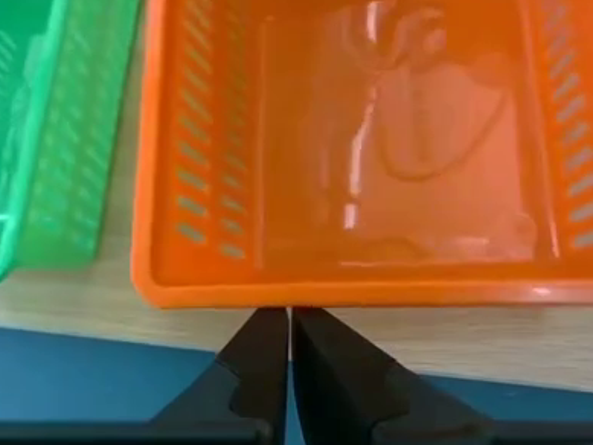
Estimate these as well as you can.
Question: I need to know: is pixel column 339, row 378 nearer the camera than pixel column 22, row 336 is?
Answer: Yes

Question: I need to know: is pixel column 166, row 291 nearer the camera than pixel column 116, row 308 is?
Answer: Yes

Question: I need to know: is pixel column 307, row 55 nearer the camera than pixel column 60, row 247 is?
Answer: No

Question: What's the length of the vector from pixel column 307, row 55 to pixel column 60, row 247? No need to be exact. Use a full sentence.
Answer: The real-world distance between pixel column 307, row 55 and pixel column 60, row 247 is approximately 10 centimetres.

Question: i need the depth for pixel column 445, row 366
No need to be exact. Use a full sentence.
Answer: Relative to the camera, pixel column 445, row 366 sits at a depth of 14 centimetres.

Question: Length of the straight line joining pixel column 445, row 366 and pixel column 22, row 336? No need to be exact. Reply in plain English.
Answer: Straight-line distance, pixel column 445, row 366 to pixel column 22, row 336: 17 centimetres.

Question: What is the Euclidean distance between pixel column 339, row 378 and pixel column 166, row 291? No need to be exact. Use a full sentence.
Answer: The vector from pixel column 339, row 378 to pixel column 166, row 291 has a length of 5 centimetres.

